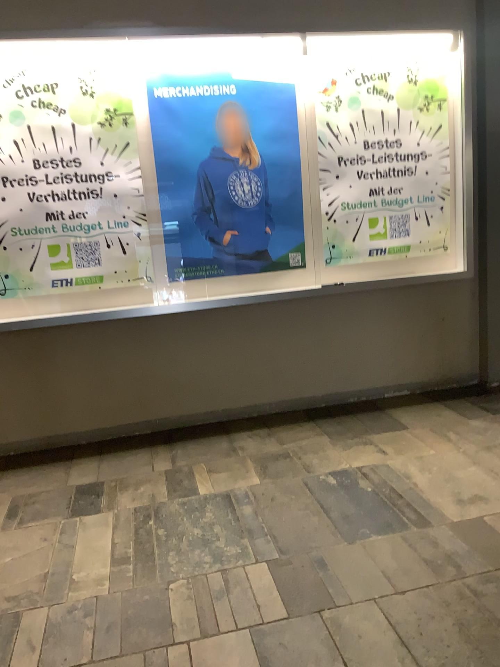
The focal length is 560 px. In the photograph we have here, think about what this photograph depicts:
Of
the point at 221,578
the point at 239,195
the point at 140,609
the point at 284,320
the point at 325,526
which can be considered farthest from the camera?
the point at 284,320

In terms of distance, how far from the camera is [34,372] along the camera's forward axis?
316 centimetres

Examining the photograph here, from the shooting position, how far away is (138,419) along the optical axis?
3.34m

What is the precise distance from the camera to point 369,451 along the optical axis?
2807 mm

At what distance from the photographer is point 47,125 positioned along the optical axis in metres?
2.93

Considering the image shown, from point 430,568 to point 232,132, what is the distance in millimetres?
2391

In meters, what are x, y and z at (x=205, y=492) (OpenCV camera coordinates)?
(-0.20, 0.76, 2.54)

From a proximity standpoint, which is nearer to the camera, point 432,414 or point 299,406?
point 432,414

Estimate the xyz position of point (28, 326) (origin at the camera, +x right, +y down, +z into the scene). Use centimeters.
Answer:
(-118, 0, 298)

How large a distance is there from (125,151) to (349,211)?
1348mm

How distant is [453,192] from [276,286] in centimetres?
126

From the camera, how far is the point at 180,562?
6.58 ft

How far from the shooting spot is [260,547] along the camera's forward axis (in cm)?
206

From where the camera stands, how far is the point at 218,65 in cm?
306

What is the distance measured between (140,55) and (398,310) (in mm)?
2132

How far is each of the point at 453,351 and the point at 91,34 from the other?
287 centimetres

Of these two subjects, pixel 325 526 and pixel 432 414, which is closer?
pixel 325 526

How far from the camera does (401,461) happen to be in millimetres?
2656

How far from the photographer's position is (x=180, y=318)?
3.29m

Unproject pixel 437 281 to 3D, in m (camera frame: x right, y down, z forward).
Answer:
(1.22, -0.29, 3.58)

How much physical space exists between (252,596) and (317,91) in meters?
2.66

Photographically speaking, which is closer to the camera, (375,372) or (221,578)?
(221,578)

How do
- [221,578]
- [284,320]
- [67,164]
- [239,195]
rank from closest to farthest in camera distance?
[221,578] < [67,164] < [239,195] < [284,320]
